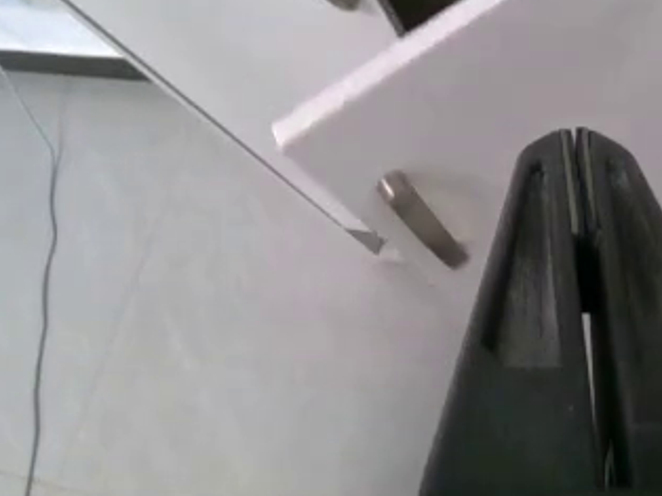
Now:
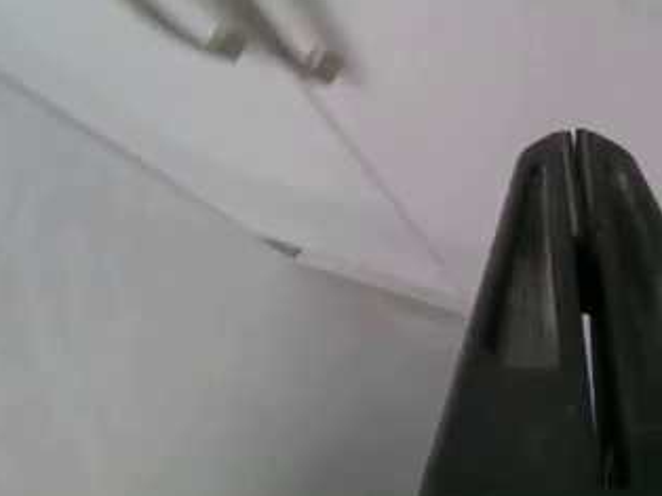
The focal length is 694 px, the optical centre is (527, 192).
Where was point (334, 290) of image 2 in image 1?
[413, 276]
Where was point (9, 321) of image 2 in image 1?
[152, 341]
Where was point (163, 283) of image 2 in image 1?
[272, 292]
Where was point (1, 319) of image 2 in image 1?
[145, 341]
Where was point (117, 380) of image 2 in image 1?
[244, 377]
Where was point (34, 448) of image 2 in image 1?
[185, 441]
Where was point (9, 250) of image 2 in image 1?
[146, 284]
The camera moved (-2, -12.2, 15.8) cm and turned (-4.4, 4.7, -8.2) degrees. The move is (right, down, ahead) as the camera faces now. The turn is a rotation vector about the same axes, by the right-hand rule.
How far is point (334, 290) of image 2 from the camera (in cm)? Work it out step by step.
In image 1: (413, 276)
Lens distortion: small
With the camera's turn undone = (413, 276) rotated by (4.4, -4.7, 8.2) degrees = (347, 202)
Parallax in y = 202 - 290 = -88 px
Pixels from centre = 202 - 192 = 10 px
Depth = (focal length · move down - pixels from centre · move ahead) / parallax = (694 · (-12.2) - 10 · 15.8) / (-88) = (-8466.8 - 158) / (-88) = -8624.8 / (-88) = 98.0 cm
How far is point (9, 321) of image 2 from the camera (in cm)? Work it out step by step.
In image 1: (152, 341)
Lens distortion: small
With the camera's turn undone = (152, 341) rotated by (4.4, -4.7, 8.2) degrees = (65, 231)
Parallax in y = 231 - 321 = -90 px
Pixels from centre = 231 - 192 = 39 px
Depth = (focal length · move down - pixels from centre · move ahead) / parallax = (694 · (-12.2) - 39 · 15.8) / (-90) = (-8466.8 - 616.2) / (-90) = -9083 / (-90) = 100.9 cm
